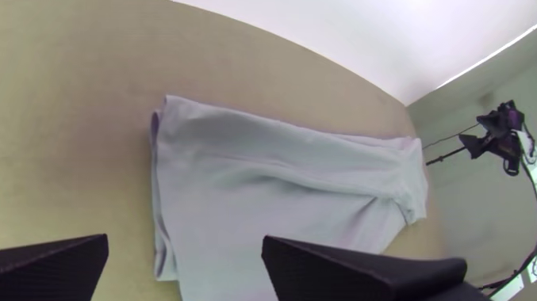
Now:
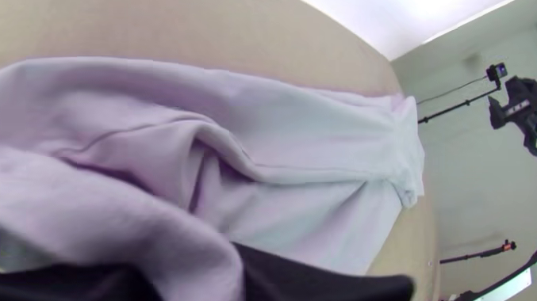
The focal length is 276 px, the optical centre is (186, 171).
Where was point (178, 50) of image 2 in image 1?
[270, 108]
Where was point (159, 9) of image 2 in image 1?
[258, 81]
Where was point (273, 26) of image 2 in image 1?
[317, 89]
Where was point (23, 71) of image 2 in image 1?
[209, 113]
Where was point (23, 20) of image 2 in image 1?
[193, 79]
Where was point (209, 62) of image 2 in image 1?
[285, 117]
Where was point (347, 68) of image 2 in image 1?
[366, 117]
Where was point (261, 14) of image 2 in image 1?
[310, 81]
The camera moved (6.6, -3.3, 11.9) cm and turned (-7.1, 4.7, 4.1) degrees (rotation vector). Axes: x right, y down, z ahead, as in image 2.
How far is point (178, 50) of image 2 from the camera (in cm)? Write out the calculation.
Match in image 1: (270, 108)
Lens distortion: too large to triangulate
Estimated depth ≈ 15.8 cm
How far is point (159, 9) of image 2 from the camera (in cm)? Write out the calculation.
Match in image 1: (258, 81)
Lens distortion: too large to triangulate
Estimated depth ≈ 16.0 cm
